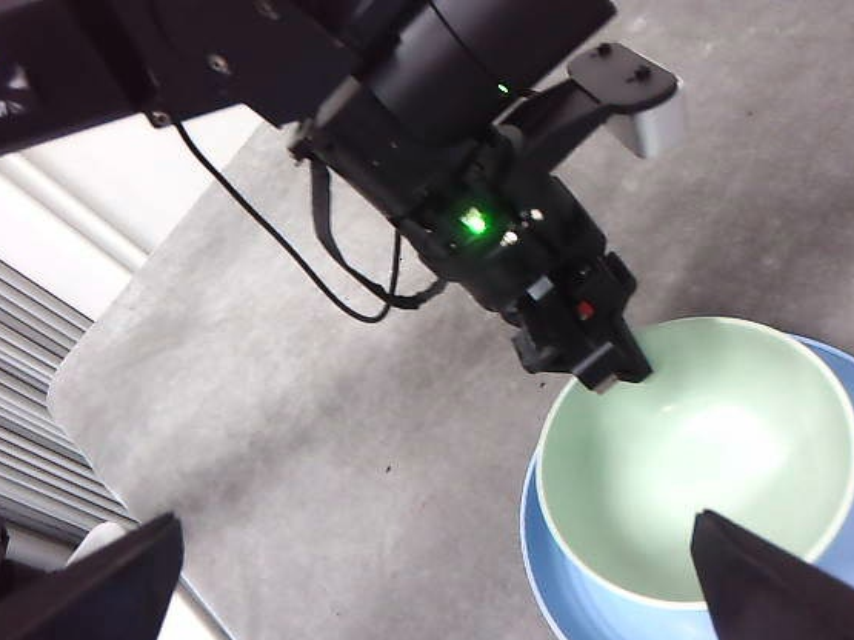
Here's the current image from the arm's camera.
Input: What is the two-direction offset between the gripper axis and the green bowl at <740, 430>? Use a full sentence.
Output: The in-plane displacement from the gripper axis to the green bowl at <740, 430> amounts to 0.157 metres to the right and 0.089 metres down.
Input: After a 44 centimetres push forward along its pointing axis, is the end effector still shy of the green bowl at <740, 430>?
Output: no
